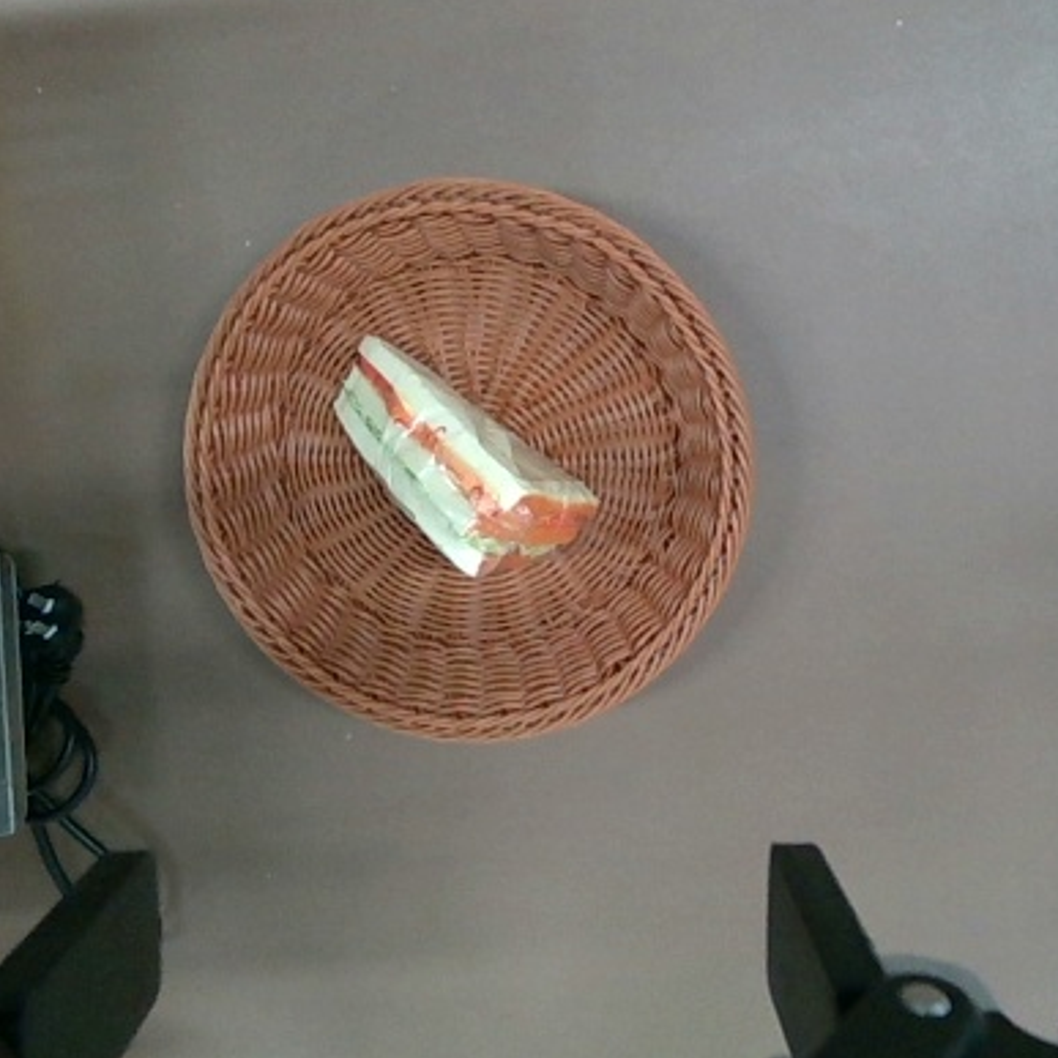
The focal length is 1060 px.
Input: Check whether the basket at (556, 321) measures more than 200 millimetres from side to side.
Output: Yes.
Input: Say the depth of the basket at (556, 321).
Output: I'd say 0.58 metres.
